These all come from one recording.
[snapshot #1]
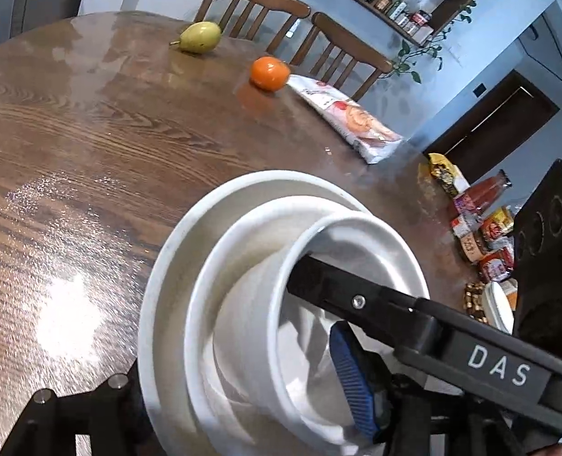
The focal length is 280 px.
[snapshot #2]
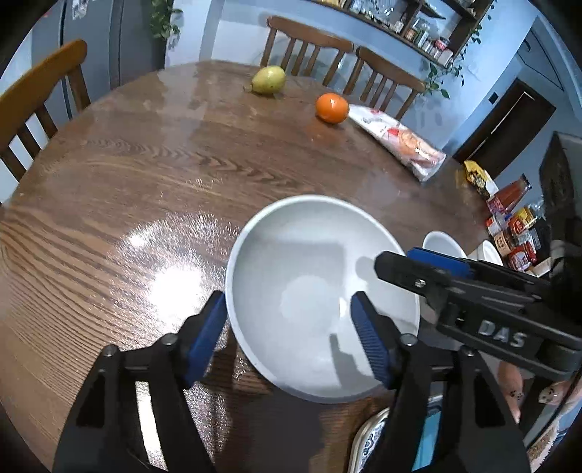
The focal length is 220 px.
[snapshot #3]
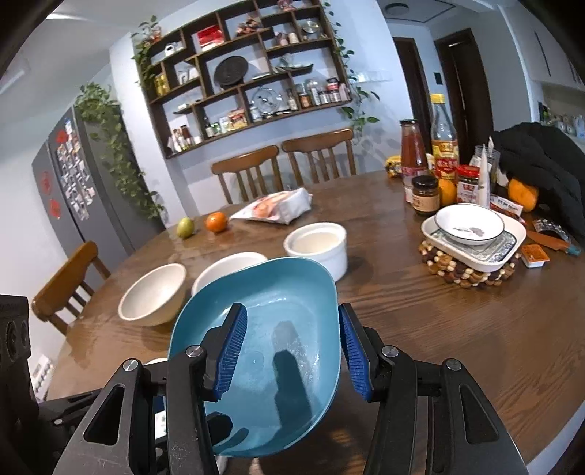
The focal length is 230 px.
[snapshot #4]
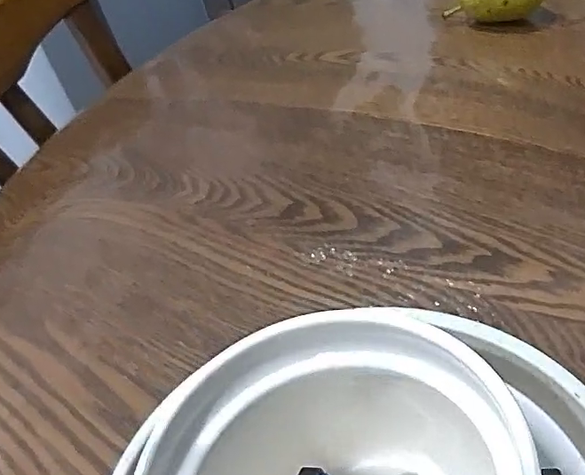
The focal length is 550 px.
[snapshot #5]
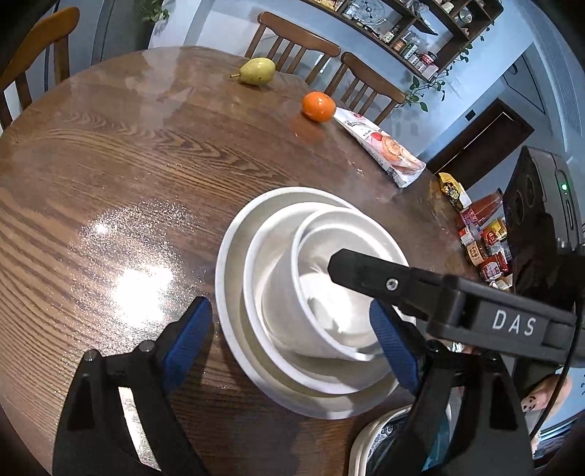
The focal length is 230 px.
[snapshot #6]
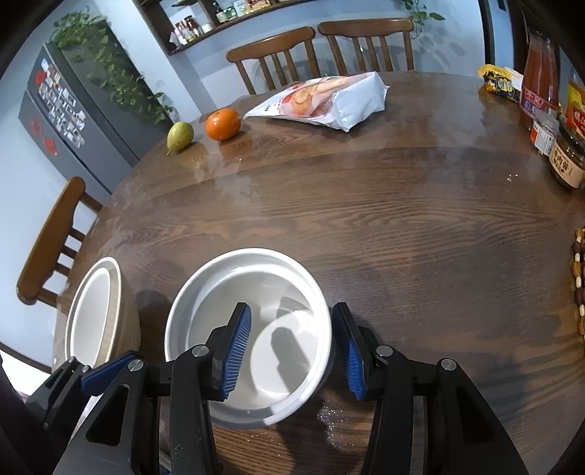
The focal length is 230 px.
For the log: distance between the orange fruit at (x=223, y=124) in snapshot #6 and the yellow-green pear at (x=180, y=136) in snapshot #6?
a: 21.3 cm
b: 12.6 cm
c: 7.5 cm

b

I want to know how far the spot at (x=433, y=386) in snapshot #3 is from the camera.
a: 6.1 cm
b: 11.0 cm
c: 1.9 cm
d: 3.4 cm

a

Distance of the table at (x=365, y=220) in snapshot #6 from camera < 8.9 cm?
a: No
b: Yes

a

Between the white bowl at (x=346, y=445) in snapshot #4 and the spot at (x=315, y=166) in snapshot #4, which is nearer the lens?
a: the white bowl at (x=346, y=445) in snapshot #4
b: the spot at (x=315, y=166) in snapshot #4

a

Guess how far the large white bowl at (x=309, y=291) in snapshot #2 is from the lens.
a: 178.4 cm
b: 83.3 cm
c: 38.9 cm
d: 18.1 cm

d

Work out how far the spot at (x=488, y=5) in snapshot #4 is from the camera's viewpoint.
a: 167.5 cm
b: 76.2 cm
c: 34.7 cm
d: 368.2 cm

c

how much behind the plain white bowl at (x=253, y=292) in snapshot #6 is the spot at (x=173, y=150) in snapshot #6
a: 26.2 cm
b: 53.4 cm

a

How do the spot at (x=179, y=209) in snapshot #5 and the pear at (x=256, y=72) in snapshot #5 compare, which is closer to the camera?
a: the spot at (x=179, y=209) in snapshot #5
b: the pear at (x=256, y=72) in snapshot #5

a

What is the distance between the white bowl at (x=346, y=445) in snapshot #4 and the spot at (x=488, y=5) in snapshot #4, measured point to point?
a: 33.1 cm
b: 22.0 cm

a

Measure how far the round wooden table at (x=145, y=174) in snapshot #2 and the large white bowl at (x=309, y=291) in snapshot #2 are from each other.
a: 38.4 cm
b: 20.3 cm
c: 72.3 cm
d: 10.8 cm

b

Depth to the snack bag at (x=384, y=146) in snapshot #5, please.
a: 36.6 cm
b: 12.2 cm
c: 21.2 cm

a

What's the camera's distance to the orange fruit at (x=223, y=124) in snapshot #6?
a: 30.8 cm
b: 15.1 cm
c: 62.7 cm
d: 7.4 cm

a

